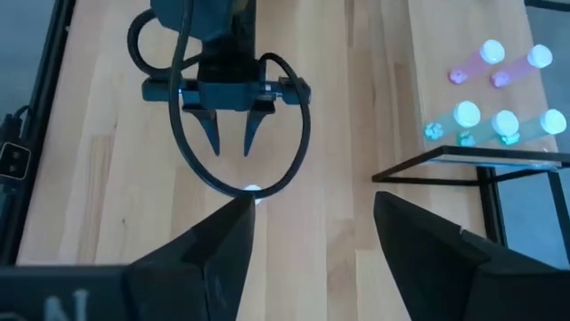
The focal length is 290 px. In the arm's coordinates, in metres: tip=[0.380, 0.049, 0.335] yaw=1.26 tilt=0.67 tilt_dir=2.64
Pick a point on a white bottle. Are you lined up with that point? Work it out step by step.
White bottle: pixel (460, 119)
Where the gripper would land if it went straight down: (257, 236)
Error right in the picture ≈ 0.196 m
Error up in the picture ≈ 0.111 m
Picture right, in the arm's axes = (cos(yaw), sin(yaw)) = (cos(1.26), sin(1.26)) = (0.306, 0.952)
Picture up, in the arm's axes = (-sin(yaw), cos(yaw)) = (-0.952, 0.306)
Move = error right × picture right + error up × picture up = 0.196 × (0.306, 0.952) + 0.111 × (-0.952, 0.306) = (-0.046, 0.221) m
Goal = tip + move = (0.380, 0.049) + (-0.046, 0.221) = (0.334, 0.270) m
Length of the move = √((-0.046)² + 0.221²) = 0.226 m
Lined up (within 0.02 m)? 0.226 ≥ 0.02, so no
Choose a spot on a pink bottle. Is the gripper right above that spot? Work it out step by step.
Pink bottle: pixel (533, 61)
Where the gripper would land if it went straight down: (257, 236)
Error right in the picture ≈ 0.310 m
Error up in the picture ≈ 0.194 m
Picture right, in the arm's axes = (cos(yaw), sin(yaw)) = (cos(1.26), sin(1.26)) = (0.306, 0.952)
Picture up, in the arm's axes = (-sin(yaw), cos(yaw)) = (-0.952, 0.306)
Move = error right × picture right + error up × picture up = 0.310 × (0.306, 0.952) + 0.194 × (-0.952, 0.306) = (-0.090, 0.354) m
Goal = tip + move = (0.380, 0.049) + (-0.090, 0.354) = (0.290, 0.403) m
Length of the move = √((-0.090)² + 0.354²) = 0.365 m
Lined up (within 0.02 m)? 0.365 ≥ 0.02, so no
